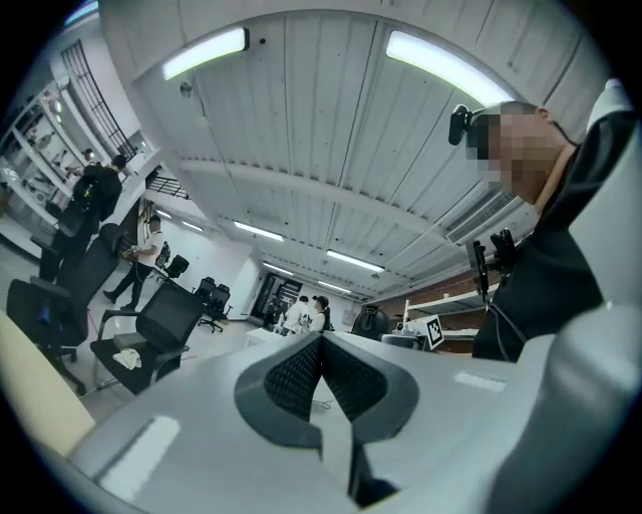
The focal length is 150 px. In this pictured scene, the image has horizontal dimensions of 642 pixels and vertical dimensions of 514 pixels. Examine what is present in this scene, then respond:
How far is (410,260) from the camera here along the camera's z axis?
3.00 meters

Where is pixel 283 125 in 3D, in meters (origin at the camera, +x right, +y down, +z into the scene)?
(-0.423, -1.513, 1.392)

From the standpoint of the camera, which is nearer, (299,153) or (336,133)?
(336,133)

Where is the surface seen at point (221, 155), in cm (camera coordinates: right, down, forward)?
(-162.8, -168.7, 194.7)

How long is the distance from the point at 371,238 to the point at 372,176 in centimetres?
132.4

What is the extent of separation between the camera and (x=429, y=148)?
1.11 meters

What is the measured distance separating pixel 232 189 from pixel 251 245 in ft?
7.06

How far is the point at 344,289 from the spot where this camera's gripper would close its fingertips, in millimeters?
4702

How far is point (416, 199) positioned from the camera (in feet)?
5.60

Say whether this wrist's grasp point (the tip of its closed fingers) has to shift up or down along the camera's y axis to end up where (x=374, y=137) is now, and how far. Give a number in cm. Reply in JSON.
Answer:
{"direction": "up", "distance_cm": 127.7}

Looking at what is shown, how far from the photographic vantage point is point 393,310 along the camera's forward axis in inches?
161.67

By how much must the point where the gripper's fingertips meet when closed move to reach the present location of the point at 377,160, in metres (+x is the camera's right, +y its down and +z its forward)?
(0.637, -1.148, 1.360)

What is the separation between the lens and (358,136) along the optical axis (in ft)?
4.26

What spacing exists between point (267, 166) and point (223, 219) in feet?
9.43

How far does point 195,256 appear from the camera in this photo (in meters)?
4.21

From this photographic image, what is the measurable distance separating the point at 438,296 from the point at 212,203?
5.84 meters

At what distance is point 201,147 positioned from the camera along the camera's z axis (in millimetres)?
1844

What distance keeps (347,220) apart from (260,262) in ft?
11.32

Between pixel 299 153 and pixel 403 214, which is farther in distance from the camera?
pixel 403 214

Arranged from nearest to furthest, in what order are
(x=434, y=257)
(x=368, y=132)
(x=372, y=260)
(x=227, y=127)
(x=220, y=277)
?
(x=368, y=132), (x=227, y=127), (x=434, y=257), (x=372, y=260), (x=220, y=277)

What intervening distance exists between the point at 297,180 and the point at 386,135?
4.194 feet

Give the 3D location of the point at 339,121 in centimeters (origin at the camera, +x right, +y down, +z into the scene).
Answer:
(19.5, -136.7, 121.9)

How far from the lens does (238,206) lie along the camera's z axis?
10.631 ft

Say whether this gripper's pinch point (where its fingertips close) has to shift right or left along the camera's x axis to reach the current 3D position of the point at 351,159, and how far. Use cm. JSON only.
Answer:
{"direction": "right", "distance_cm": 35.9}

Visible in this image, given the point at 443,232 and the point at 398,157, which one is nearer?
the point at 398,157

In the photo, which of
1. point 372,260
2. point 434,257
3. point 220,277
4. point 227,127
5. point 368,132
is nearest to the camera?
point 368,132

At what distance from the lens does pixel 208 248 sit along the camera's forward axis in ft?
14.27
